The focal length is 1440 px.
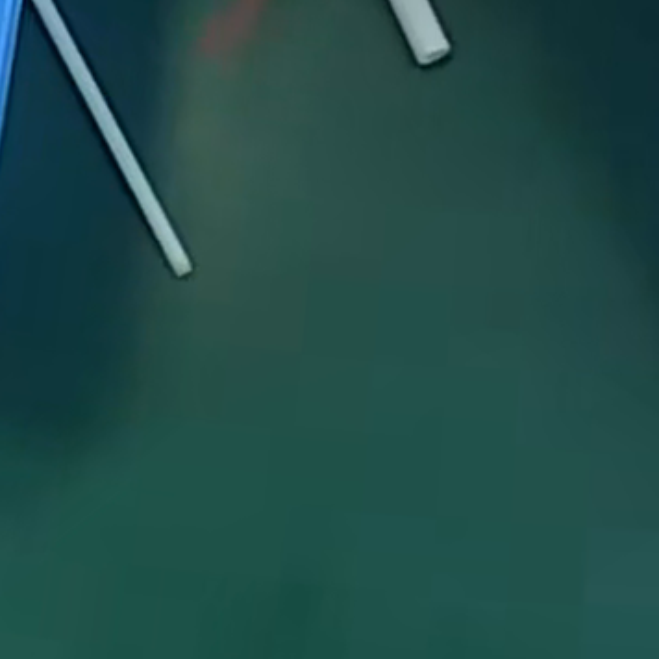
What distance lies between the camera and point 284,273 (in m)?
0.209

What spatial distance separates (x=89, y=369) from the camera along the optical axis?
20.8 cm

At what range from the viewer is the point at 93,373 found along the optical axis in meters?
0.209

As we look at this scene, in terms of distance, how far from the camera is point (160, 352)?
208 millimetres

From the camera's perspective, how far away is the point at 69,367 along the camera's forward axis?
208 mm

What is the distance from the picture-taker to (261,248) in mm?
209

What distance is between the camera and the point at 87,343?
0.208 m

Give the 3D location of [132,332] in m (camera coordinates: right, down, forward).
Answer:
(-0.028, 0.000, 0.208)

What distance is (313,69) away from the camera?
0.209 metres

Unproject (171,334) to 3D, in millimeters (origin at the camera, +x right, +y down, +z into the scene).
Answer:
(-23, 1, 207)

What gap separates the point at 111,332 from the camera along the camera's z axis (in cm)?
20.8
